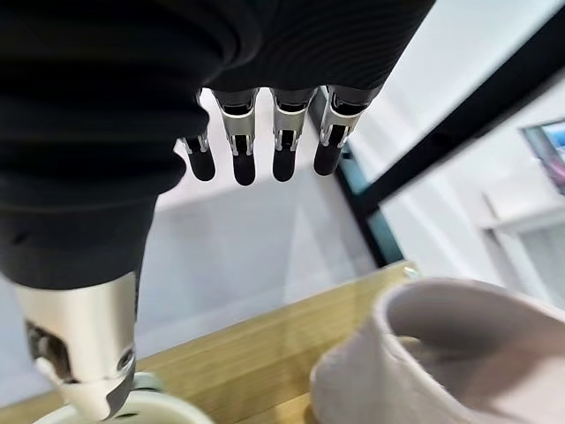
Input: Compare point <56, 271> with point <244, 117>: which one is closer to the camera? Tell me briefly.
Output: Closer: point <56, 271>
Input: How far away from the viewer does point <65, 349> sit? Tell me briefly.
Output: Roughly 6.5 cm.
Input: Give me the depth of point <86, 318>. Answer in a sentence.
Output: I'd estimate 6.3 cm.
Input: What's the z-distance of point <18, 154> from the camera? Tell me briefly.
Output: Estimated at 4.5 cm.
